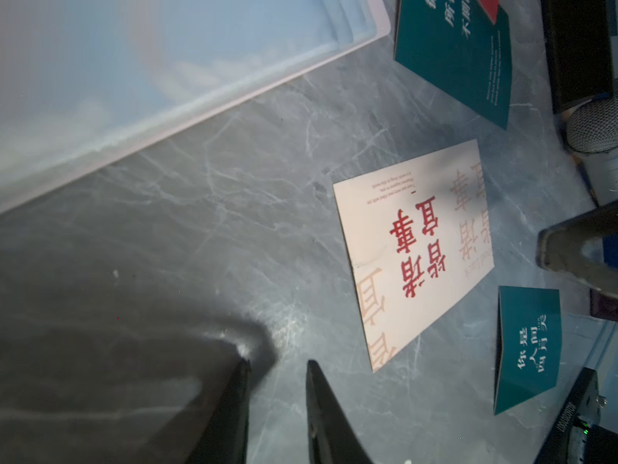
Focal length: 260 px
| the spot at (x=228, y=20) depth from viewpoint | 89 millimetres. |
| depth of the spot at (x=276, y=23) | 103 millimetres. |
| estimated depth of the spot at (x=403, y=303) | 153 millimetres. |
